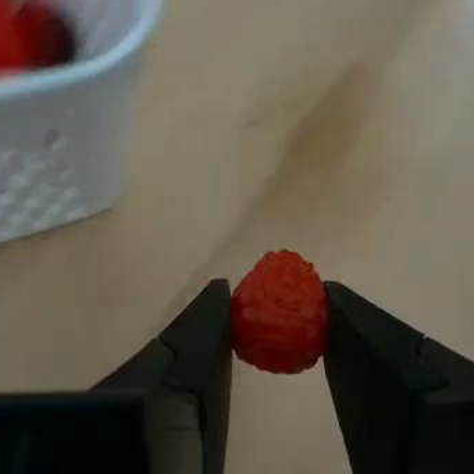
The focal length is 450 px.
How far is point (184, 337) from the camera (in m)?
0.075
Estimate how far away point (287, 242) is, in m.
0.174
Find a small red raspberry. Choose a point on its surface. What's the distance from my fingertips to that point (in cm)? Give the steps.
Where the fingertips would meet: pixel (275, 307), depth ≈ 11.0 cm
Small red raspberry: pixel (280, 312), depth ≈ 9.1 cm
Ahead = object depth - fingertip depth = 9.1 - 11.0 = -1.9 cm
Right of the fingertips ≈ -0.1 cm
Down from the fingertips ≈ -0.2 cm
Straight-line distance = sqrt(ahead^2 + right^2 + down^2) = sqrt((-1.9)^2 + (-0.1)^2 + (-0.2)^2) = 1.9 cm
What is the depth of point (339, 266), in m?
0.174
